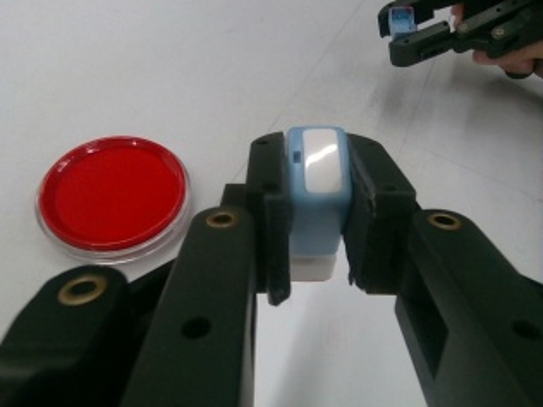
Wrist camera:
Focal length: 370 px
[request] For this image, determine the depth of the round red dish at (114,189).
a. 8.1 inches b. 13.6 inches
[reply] a. 8.1 inches
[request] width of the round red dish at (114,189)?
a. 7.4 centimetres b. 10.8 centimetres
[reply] a. 7.4 centimetres
